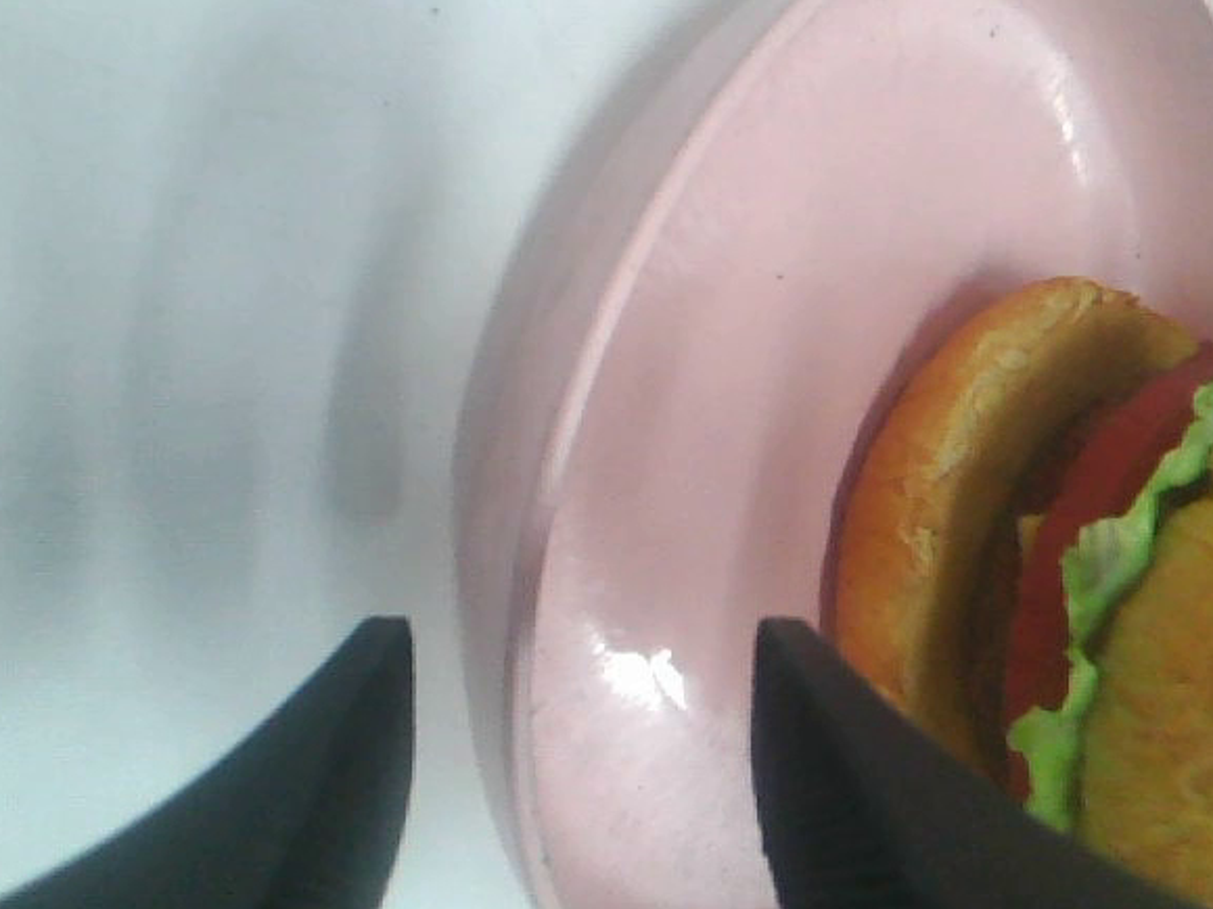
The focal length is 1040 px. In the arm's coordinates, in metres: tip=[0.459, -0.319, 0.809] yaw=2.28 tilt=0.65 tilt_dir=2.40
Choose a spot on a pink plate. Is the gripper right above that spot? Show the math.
Pink plate: at (756, 375)
Spot straight below the gripper: (407, 563)
Gap right in the image: about 0.064 m
Gap up in the image: about 0.020 m
Image right, in the arm's axes = (cos(yaw), sin(yaw)) = (cos(2.28), sin(2.28)) = (-0.651, 0.759)
Image up, in the arm's axes = (-sin(yaw), cos(yaw)) = (-0.759, -0.651)
Move = gap right * image right + gap up * image up = 0.064 * (-0.651, 0.759) + 0.020 * (-0.759, -0.651) = (-0.057, 0.036) m
New position = tip + move = (0.459, -0.319) + (-0.057, 0.036) = (0.402, -0.283) m
Distance to move = sqrt((-0.057)^2 + 0.036^2) = 0.067 m
Lined up (within 0.02 m)? 0.067 >= 0.02, so no
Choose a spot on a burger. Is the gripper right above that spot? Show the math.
Burger: at (1090, 607)
Spot straight below the gripper: (407, 563)
Gap right in the image: about 0.082 m
Gap up in the image: about -0.007 m
Image right, in the arm's axes = (cos(yaw), sin(yaw)) = (cos(2.28), sin(2.28)) = (-0.651, 0.759)
Image up, in the arm's axes = (-sin(yaw), cos(yaw)) = (-0.759, -0.651)
Move = gap right * image right + gap up * image up = 0.082 * (-0.651, 0.759) + (-0.007) * (-0.759, -0.651) = (-0.048, 0.067) m
New position = tip + move = (0.459, -0.319) + (-0.048, 0.067) = (0.411, -0.252) m
Distance to move = sqrt((-0.048)^2 + 0.067^2) = 0.082 m
Lined up (within 0.02 m)? 0.082 >= 0.02, so no
